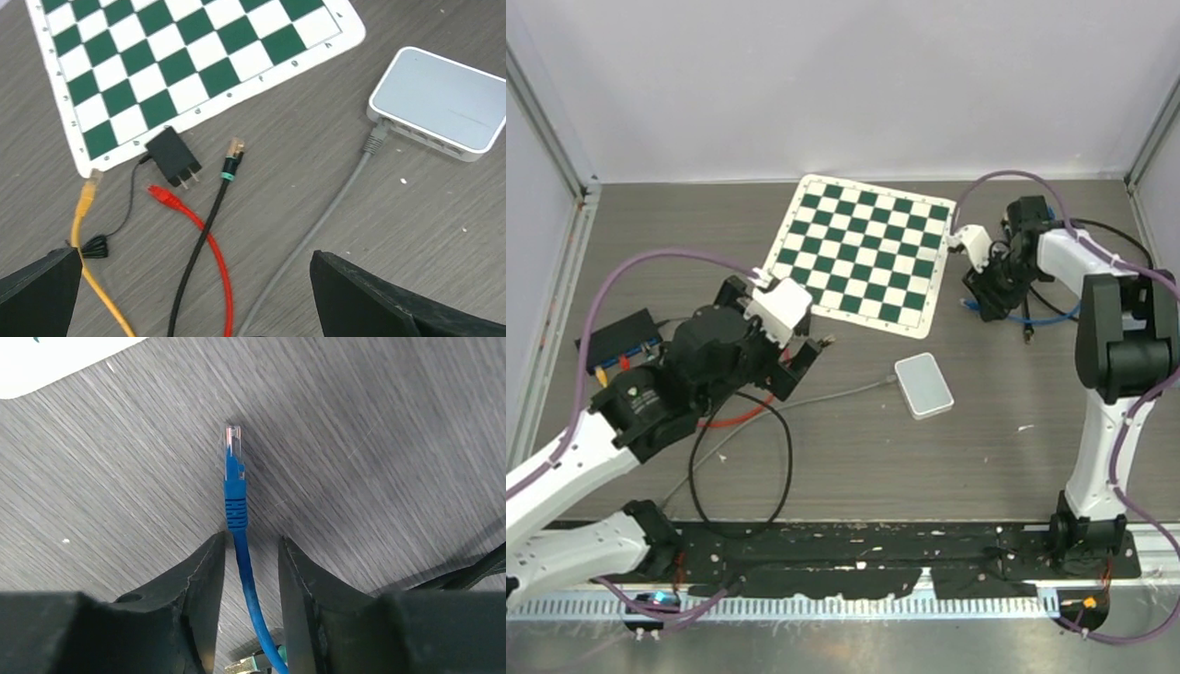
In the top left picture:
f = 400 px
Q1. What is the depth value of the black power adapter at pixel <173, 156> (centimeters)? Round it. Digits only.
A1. 39

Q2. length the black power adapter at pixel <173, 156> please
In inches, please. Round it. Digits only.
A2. 2

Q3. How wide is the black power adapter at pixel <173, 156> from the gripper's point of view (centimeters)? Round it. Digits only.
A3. 3

